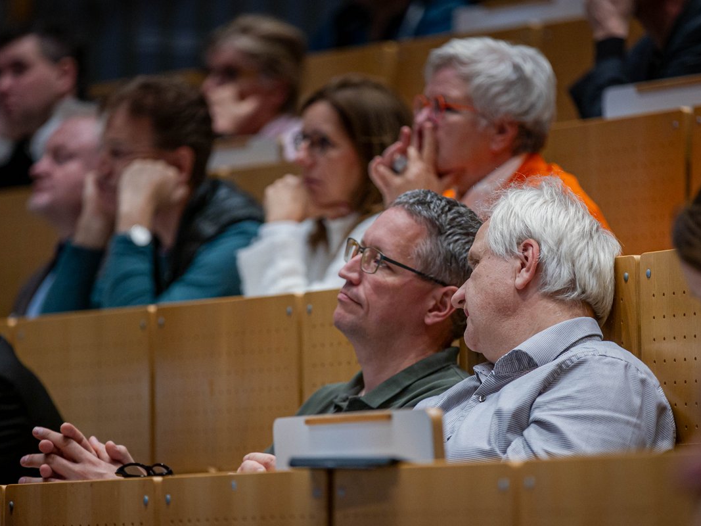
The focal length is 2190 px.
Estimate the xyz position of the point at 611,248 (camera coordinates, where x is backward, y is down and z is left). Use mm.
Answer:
(-4207, -27, -502)

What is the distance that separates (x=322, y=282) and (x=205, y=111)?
1.32 metres

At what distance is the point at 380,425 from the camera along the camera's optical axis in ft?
10.3

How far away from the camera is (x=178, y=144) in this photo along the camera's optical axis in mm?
6934

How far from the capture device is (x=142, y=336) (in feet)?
19.3

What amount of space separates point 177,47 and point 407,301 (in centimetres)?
647

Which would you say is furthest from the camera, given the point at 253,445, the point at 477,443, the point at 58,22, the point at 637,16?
the point at 58,22

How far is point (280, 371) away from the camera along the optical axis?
5395mm

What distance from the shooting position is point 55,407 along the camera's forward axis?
5259 mm

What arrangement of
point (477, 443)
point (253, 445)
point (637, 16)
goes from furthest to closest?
point (637, 16)
point (253, 445)
point (477, 443)

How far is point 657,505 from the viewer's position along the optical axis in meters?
2.69

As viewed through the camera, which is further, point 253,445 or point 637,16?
point 637,16

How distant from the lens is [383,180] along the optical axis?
5621 mm

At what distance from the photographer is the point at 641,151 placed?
5511mm

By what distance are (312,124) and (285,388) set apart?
1.11 metres

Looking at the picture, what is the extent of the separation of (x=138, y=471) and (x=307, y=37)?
6137 mm

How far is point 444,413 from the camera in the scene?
414 cm

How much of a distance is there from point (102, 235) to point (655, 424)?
12.4 feet

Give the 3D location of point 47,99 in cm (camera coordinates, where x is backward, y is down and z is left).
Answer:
(-935, -70, 129)

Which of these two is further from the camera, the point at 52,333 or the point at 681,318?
the point at 52,333

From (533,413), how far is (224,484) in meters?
0.53

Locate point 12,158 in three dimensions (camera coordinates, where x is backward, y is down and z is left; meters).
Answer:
(-9.53, -0.46, 1.47)

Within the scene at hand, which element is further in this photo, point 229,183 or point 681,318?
point 229,183
